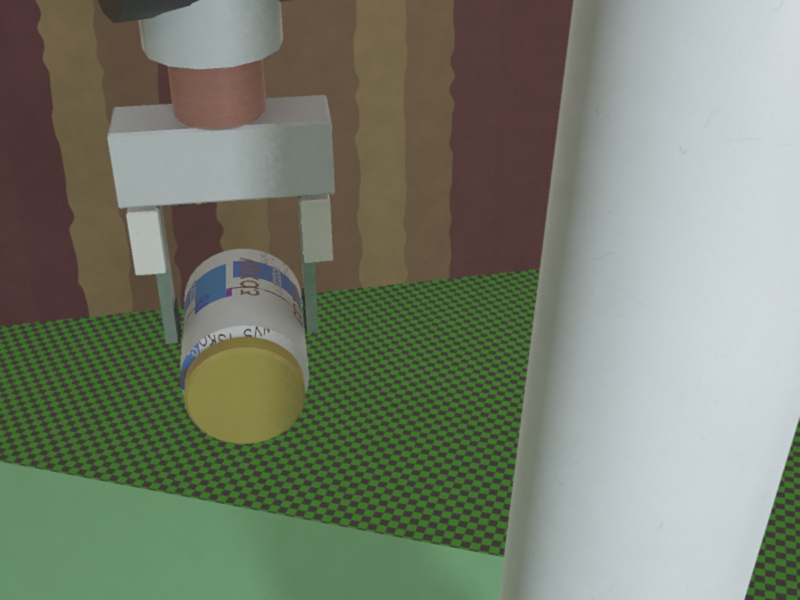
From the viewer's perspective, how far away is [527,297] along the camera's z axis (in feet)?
9.073

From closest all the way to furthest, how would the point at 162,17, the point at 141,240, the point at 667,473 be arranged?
the point at 667,473, the point at 162,17, the point at 141,240

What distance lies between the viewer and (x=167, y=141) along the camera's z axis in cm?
61.9

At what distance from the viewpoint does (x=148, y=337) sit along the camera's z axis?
260.8 cm

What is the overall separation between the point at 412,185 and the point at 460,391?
0.563 m

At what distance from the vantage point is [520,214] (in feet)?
9.205

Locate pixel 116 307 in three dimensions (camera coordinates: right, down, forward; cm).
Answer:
(-67.6, 1.8, 269.4)

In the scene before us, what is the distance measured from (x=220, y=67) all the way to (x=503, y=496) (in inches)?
63.92

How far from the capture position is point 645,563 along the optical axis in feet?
1.007

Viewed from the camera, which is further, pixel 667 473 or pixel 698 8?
pixel 667 473

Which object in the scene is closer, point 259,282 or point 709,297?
point 709,297

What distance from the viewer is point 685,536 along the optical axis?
0.300 m

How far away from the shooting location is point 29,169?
2.488 metres

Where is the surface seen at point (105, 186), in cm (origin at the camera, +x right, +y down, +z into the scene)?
(-66.3, -25.6, 254.4)

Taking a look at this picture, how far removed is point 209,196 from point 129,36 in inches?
74.18

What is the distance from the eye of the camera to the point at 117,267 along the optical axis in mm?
2645

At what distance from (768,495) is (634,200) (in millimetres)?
105

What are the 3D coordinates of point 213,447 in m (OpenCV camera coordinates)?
(-0.370, 0.293, 2.240)

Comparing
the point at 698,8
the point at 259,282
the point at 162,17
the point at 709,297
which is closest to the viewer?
the point at 698,8

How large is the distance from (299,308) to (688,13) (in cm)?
52.2

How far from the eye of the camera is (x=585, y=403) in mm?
289

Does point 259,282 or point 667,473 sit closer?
point 667,473

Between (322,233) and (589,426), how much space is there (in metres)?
0.395
